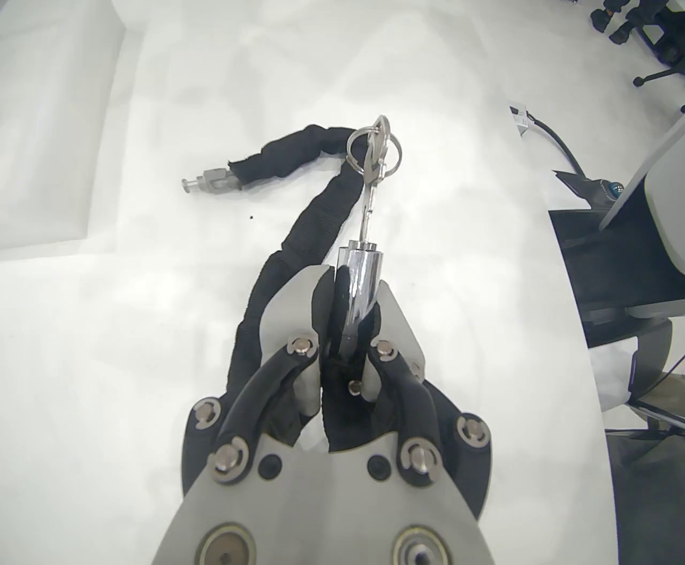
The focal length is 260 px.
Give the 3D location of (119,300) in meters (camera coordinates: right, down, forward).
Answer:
(-0.151, 0.010, 0.180)

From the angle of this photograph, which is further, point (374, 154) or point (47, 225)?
point (47, 225)

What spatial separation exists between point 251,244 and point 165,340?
92 mm

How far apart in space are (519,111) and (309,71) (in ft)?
4.238

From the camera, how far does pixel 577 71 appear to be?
1.289 metres

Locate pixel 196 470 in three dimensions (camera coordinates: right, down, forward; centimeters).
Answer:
(-3.2, 4.5, 6.0)

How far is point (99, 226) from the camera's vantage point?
19.1 centimetres

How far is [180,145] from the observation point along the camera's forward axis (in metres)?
0.214

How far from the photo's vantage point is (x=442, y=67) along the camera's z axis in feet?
0.865

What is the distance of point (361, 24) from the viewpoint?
0.270m

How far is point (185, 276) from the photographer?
0.188m

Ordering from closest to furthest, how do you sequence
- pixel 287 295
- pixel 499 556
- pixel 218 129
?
pixel 287 295 → pixel 499 556 → pixel 218 129

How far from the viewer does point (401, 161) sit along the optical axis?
227 millimetres

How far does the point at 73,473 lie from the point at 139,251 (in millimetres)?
156

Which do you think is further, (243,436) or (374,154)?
(374,154)

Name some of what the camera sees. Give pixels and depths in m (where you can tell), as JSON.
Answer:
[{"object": "key ring", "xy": [400, 155]}, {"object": "black sleeved chain", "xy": [315, 213]}, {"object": "chrome lock cylinder", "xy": [360, 283], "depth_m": 0.105}]

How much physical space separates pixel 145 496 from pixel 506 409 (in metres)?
0.255

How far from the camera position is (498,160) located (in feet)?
0.783
